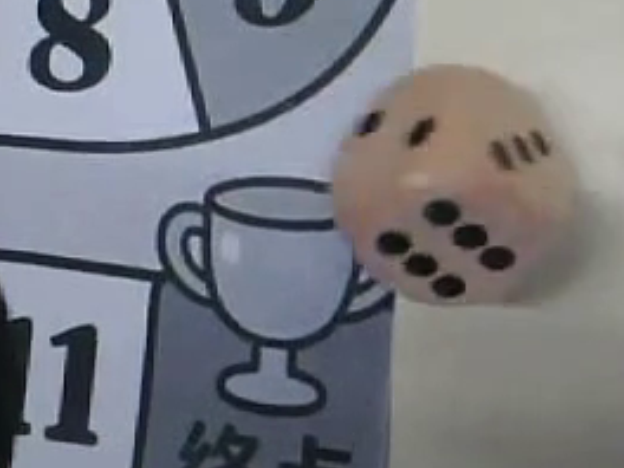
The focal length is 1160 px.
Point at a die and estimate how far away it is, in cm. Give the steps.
Pixel: (457, 183)
Edges: (460, 65), (460, 303)
Apparent span = 303 - 65 = 238 px
Physical span: about 4.0 cm
Depth = focal length * physical span / apparent span = 1160 * 4.0 / 238 = 19.5 cm
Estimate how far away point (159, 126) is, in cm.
23.2
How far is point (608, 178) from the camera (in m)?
0.203
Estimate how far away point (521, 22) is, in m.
0.211
